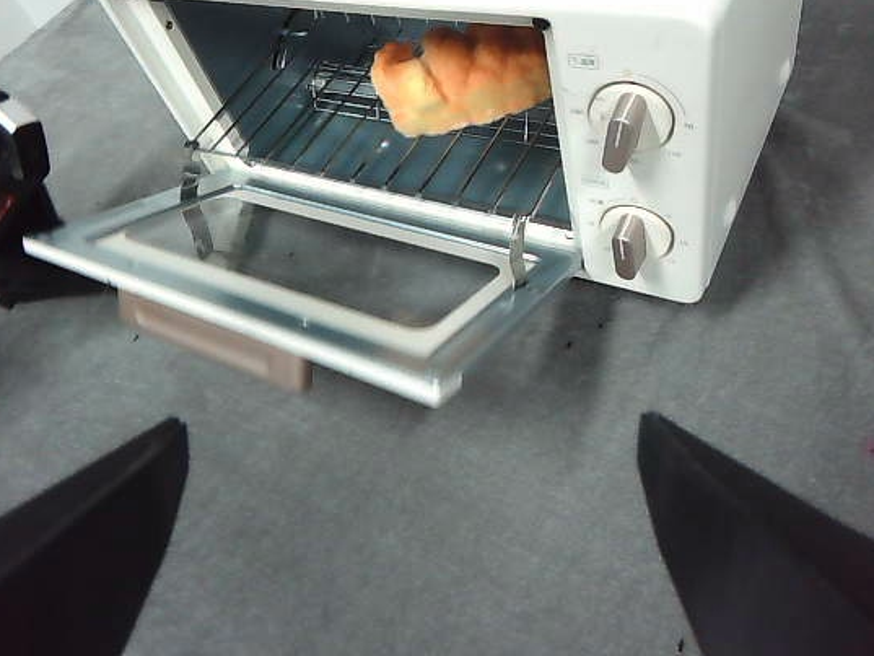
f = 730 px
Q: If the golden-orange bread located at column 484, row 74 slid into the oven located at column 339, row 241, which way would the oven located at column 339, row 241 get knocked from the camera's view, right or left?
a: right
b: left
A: b
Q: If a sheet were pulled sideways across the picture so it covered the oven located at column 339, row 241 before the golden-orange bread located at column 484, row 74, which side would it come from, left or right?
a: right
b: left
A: b
